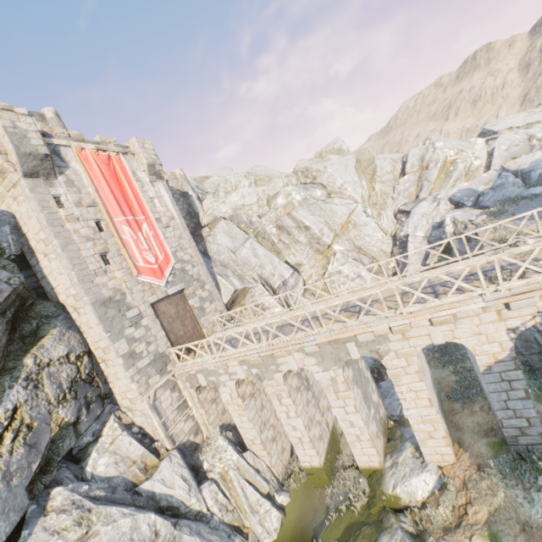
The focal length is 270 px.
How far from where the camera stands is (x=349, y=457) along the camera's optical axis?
1482cm

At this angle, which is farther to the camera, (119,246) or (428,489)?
(119,246)

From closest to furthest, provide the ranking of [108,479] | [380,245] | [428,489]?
[428,489] < [108,479] < [380,245]

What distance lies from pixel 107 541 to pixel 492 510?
43.6 ft

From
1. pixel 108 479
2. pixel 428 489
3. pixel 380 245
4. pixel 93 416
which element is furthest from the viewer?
pixel 380 245

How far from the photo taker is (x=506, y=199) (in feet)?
64.4

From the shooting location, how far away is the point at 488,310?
8.99 metres

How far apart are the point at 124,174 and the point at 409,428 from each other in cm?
2202

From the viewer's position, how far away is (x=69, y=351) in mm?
13039

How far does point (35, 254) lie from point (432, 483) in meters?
20.8

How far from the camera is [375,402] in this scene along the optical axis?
1453 centimetres

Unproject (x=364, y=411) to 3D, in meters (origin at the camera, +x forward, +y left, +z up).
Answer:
(12.66, -4.37, -6.55)

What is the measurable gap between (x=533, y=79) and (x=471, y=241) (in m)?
87.1

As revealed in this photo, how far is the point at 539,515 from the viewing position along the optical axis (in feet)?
26.8

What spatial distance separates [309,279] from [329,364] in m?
15.3

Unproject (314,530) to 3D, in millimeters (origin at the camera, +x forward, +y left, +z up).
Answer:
(12391, -1994, -11868)

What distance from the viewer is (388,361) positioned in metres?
10.8

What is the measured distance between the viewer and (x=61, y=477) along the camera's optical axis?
1104 centimetres

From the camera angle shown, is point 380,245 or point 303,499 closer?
point 303,499

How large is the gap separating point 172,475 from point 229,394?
423 cm

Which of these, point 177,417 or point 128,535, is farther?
point 177,417

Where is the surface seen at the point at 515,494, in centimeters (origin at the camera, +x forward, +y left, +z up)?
(867, -782, -714)

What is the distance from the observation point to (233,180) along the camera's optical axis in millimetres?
30391
